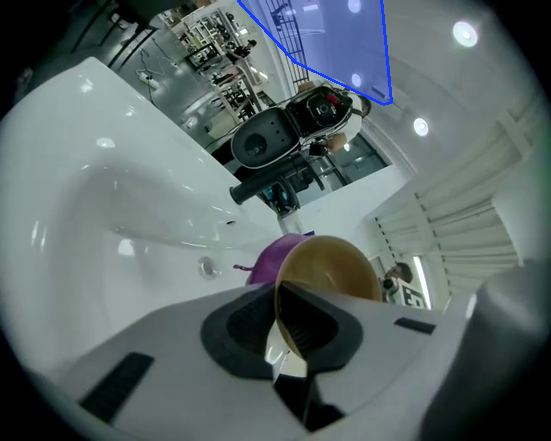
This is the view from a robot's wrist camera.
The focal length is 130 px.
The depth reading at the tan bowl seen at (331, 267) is 0.14 meters.
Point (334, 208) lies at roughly 3.22 meters from the camera.
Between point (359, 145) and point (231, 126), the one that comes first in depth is point (231, 126).
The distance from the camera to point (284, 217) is 3.52 meters.
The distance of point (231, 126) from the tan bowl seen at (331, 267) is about 1.71 meters.
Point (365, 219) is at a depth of 2.92 meters.
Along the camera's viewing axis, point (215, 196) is 0.22 meters out.
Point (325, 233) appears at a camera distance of 3.16 meters.
